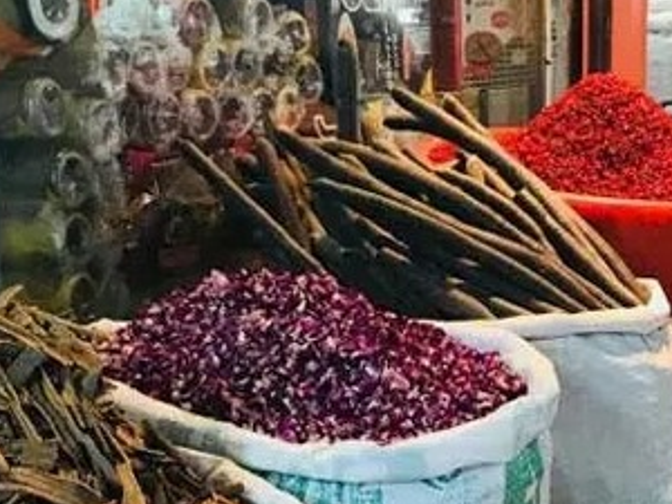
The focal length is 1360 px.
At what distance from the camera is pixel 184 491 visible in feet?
3.21

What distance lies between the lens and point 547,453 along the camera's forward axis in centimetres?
111

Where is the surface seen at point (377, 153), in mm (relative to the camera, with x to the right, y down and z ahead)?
(47, -110, 1516)

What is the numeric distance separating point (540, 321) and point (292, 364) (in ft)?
1.10

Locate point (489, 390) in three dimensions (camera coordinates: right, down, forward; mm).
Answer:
(126, 114, 1105)

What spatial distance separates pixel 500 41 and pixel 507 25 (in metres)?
0.03

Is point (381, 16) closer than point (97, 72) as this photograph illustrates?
No

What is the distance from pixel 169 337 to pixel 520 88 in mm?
1435

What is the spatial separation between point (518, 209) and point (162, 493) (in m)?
0.64

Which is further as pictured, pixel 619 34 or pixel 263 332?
pixel 619 34

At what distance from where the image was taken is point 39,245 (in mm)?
1438

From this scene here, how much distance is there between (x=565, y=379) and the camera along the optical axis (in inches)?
52.6

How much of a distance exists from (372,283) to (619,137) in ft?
1.48

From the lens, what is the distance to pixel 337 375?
3.47 feet

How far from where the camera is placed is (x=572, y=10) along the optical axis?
8.08 ft

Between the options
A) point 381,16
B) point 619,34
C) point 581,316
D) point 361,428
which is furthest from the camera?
point 619,34

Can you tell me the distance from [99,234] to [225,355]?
45 cm

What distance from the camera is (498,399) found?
1092mm

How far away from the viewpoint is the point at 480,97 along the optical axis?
2383mm

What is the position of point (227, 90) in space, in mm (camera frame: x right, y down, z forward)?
(-130, -194, 1650)

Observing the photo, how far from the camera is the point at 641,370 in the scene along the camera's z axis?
133cm

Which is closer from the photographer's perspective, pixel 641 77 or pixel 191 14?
pixel 191 14

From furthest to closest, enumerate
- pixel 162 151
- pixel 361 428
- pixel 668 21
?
pixel 668 21
pixel 162 151
pixel 361 428
